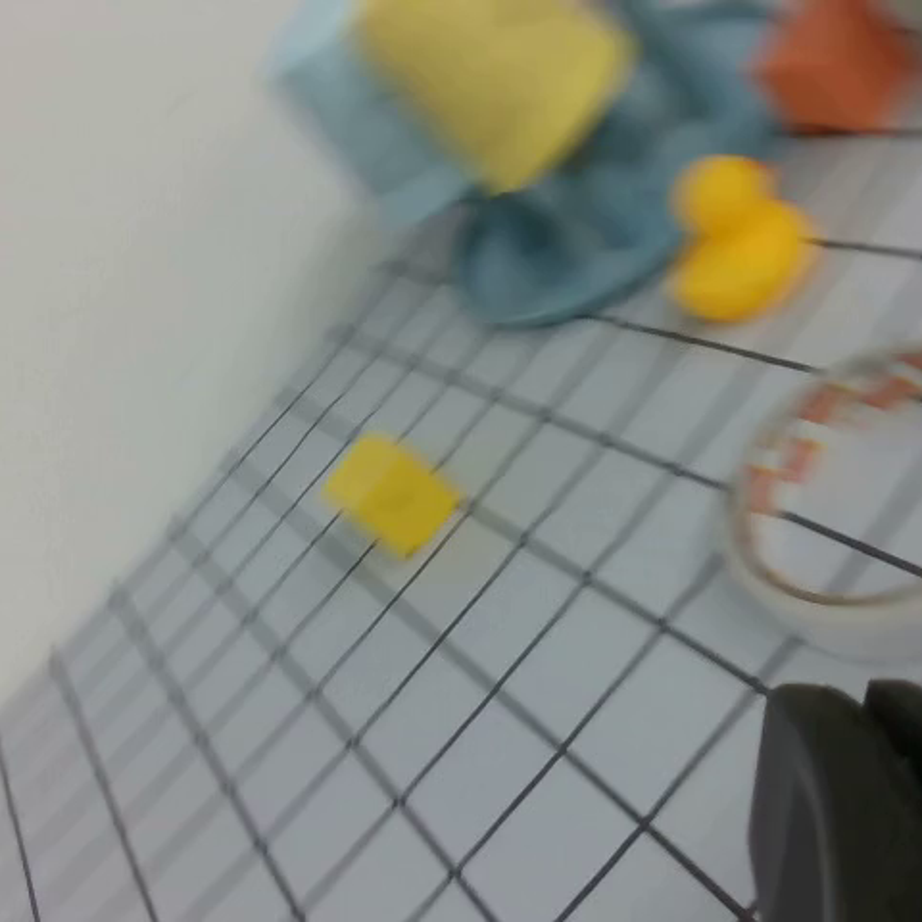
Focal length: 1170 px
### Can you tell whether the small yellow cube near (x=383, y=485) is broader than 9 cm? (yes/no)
No.

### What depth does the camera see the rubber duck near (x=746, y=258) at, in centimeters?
40.2 cm.

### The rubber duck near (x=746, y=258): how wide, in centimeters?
4.0 cm.

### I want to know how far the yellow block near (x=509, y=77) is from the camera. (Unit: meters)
0.409 m.

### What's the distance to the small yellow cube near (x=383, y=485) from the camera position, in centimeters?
45.2 cm.

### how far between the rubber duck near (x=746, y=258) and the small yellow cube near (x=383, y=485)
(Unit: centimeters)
15.6 cm.

